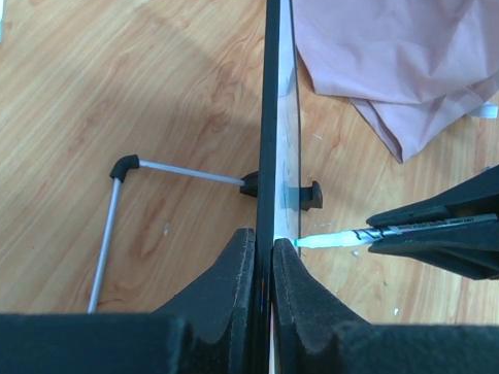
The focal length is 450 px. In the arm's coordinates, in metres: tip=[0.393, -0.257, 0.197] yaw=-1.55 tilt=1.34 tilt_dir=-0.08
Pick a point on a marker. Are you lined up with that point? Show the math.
Marker: at (352, 237)
Going straight down, the gripper lands at: (154, 321)
Error right in the picture ≈ 0.097 m
Error up in the picture ≈ 0.045 m
Picture right, in the arm's axes = (cos(yaw), sin(yaw)) = (cos(-1.55), sin(-1.55)) = (0.021, -1.000)
Picture up, in the arm's axes = (-sin(yaw), cos(yaw)) = (1.000, 0.021)
Move = error right × picture right + error up × picture up = 0.097 × (0.021, -1.000) + 0.045 × (1.000, 0.021) = (0.047, -0.096) m
New position = tip + move = (0.393, -0.257) + (0.047, -0.096) = (0.440, -0.353) m
Length of the move = √(0.047² + (-0.096)²) = 0.107 m
Lined up (within 0.02 m)? 0.107 ≥ 0.02, so no
